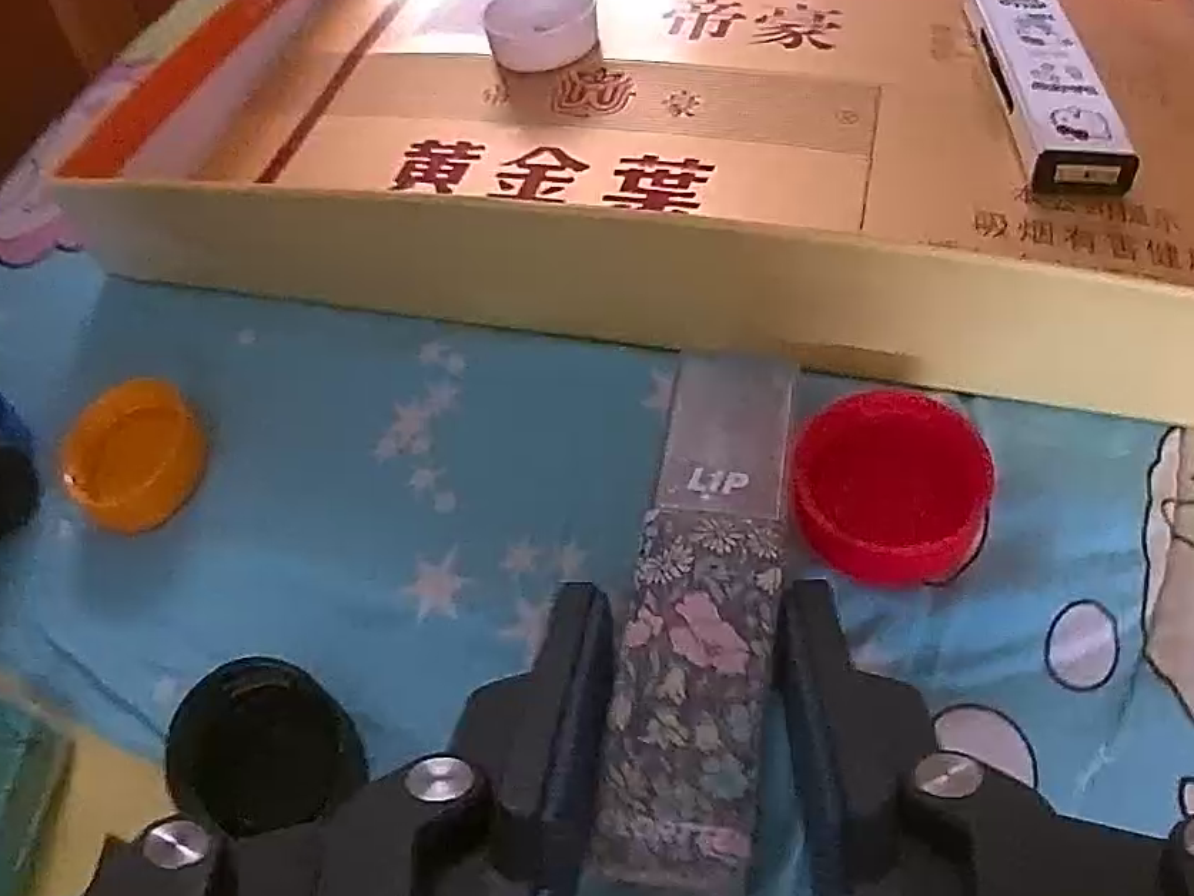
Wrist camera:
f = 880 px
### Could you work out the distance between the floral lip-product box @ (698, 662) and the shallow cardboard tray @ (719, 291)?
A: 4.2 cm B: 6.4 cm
B: 6.4 cm

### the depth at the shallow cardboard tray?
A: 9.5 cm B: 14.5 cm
B: 14.5 cm

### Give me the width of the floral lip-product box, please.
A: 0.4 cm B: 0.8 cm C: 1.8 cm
C: 1.8 cm

